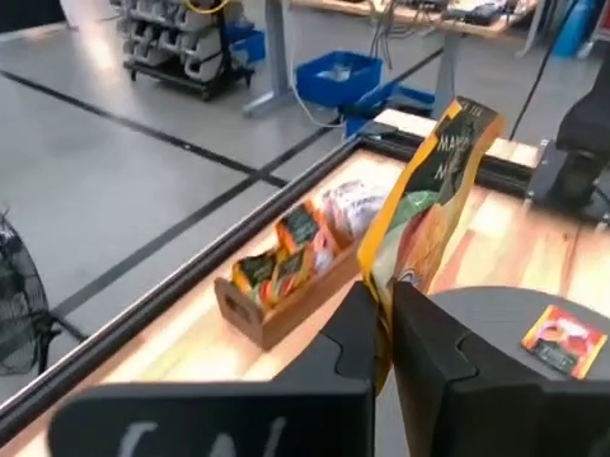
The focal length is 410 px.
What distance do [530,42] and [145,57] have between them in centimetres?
335.0

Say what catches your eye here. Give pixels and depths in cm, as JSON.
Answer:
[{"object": "held tea sachet", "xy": [426, 197], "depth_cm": 10.6}]

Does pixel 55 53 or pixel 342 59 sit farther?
pixel 55 53

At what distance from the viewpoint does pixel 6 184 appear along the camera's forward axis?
7.539ft

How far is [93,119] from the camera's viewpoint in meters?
2.89

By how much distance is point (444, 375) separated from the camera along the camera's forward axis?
59 millimetres

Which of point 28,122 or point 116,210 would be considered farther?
point 28,122

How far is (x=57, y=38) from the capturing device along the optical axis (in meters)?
4.28

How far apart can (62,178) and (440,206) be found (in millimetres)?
2599

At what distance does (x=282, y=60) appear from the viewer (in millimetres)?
2937

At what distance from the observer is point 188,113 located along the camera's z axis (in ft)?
9.59

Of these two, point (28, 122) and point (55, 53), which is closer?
point (28, 122)

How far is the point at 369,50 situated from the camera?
3.49 meters

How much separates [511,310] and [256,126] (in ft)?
8.11

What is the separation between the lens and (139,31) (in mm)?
3135

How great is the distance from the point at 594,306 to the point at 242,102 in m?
2.90

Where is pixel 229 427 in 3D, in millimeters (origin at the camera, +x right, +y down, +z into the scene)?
(-6, 17, 36)

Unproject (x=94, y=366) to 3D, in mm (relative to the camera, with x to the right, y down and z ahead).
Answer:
(-213, 141, 439)
